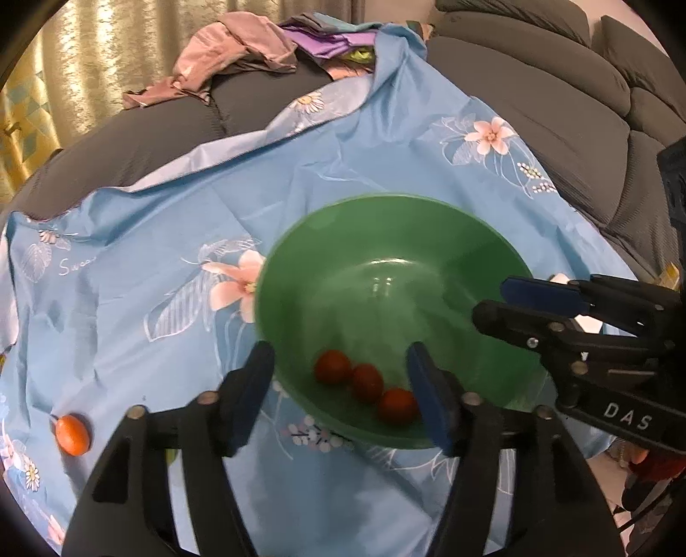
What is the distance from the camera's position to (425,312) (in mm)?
236

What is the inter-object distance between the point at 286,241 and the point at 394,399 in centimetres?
14.0

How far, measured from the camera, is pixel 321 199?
1.146 feet

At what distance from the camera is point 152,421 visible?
6.1 cm

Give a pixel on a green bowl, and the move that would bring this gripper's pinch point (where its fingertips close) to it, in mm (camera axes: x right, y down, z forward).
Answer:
[386, 221], offset (40, -90, 111)

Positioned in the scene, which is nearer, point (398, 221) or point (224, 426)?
point (224, 426)

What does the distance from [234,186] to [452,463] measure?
17.82 inches

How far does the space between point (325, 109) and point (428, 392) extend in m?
0.52

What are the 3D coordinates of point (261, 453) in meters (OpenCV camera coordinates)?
(-0.063, 0.133, 0.162)

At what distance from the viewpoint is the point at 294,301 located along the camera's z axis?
0.691 ft

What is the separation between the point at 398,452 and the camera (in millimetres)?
161

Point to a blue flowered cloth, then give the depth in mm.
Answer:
(172, 239), 313 mm

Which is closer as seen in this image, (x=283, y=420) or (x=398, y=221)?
(x=283, y=420)

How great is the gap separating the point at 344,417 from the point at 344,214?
167mm

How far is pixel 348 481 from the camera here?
14.5cm

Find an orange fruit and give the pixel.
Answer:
[73, 435]

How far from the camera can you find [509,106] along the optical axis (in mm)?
438

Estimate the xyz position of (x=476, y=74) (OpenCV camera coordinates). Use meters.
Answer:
(0.347, -0.540, 0.465)

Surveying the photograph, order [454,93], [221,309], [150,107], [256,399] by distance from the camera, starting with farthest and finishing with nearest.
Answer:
[454,93] > [150,107] > [221,309] > [256,399]

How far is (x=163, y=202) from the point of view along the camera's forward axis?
37.8cm
